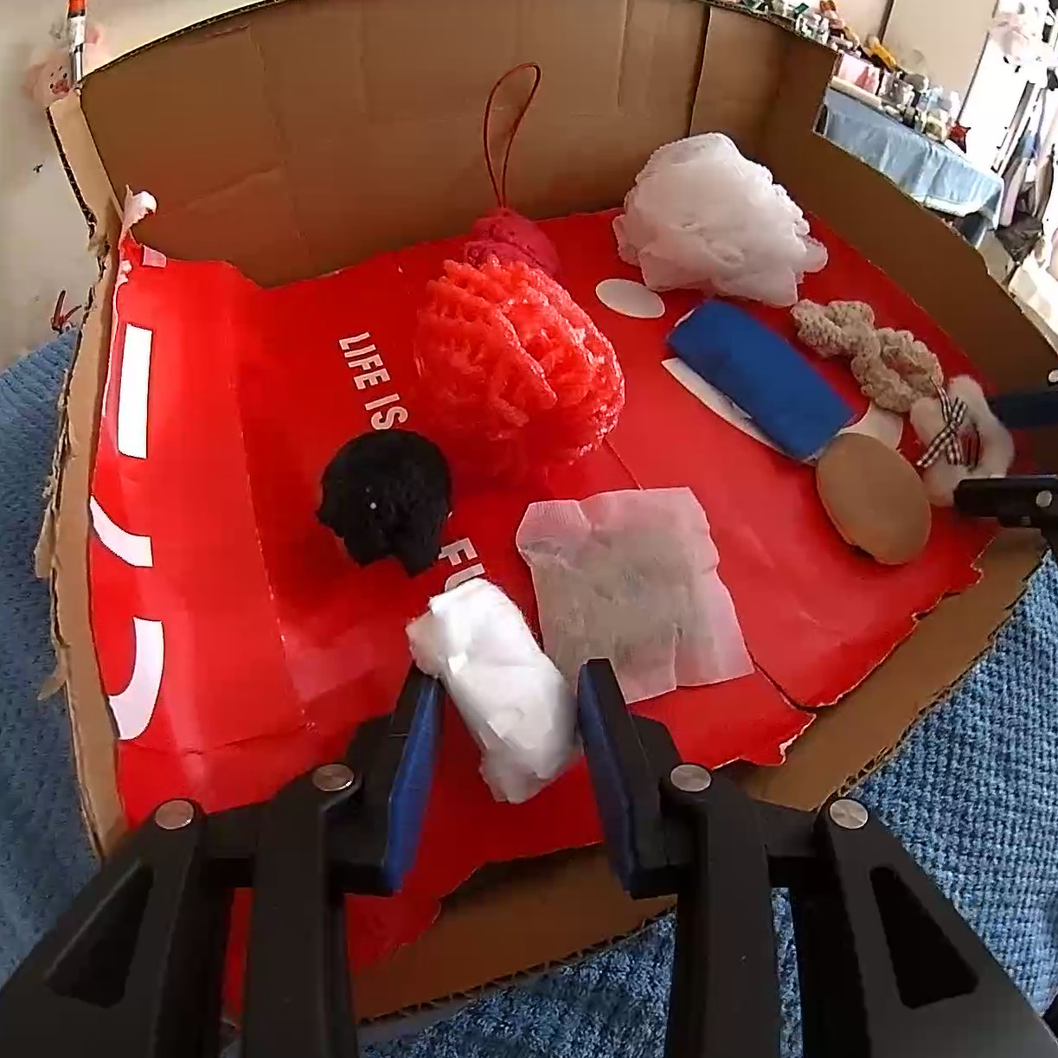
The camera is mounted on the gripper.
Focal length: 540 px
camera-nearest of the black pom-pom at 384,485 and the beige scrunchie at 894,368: The black pom-pom
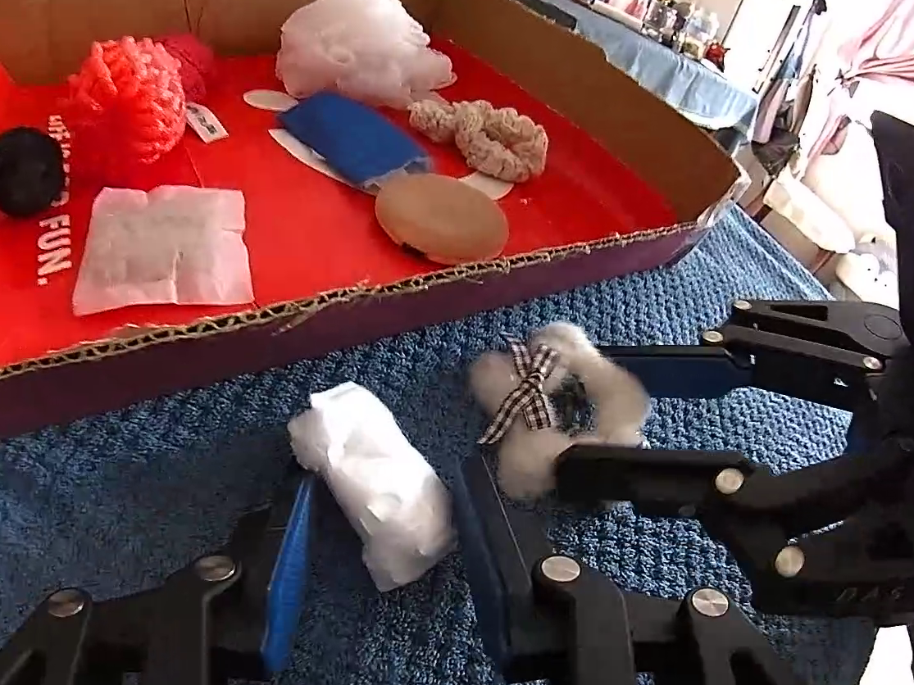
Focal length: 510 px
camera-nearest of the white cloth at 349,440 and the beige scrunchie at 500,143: The white cloth
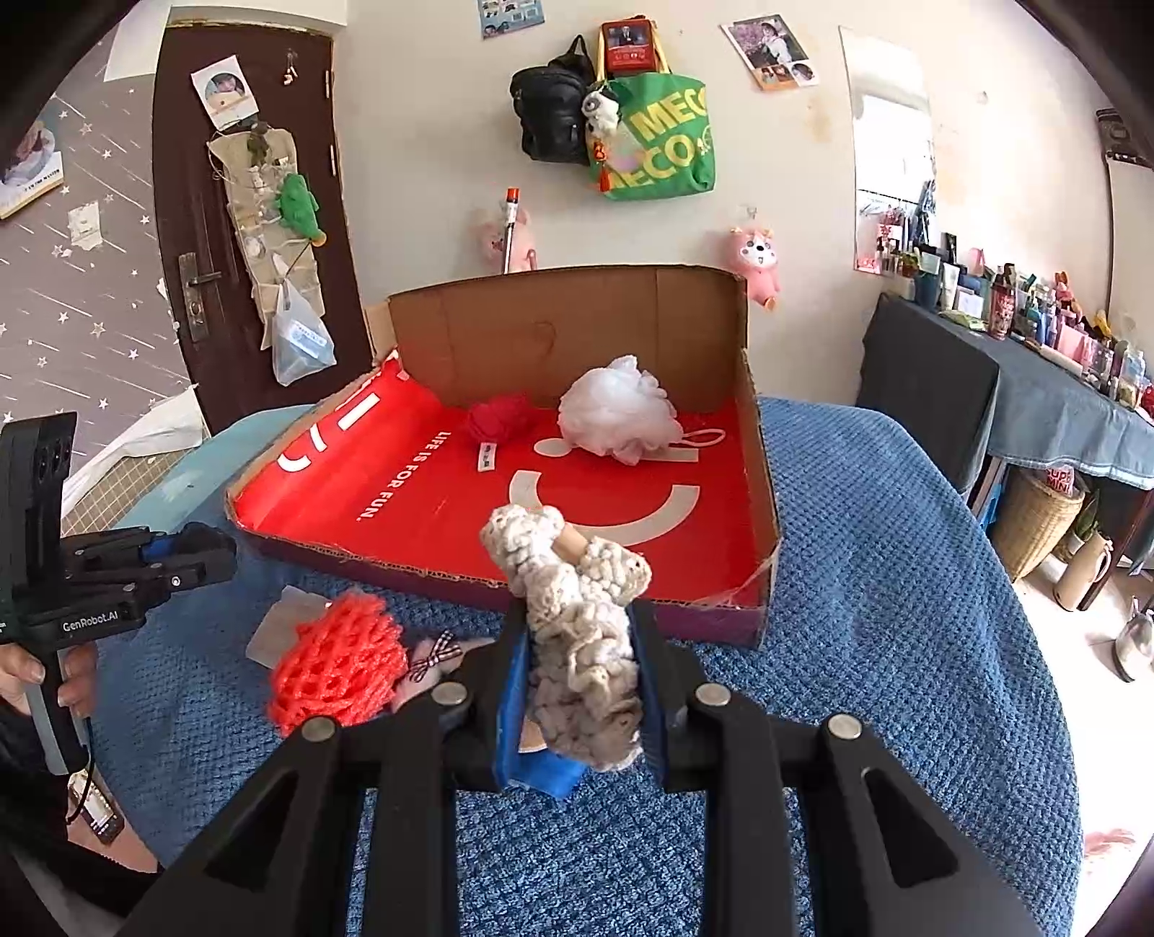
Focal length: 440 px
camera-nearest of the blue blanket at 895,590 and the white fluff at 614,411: The blue blanket
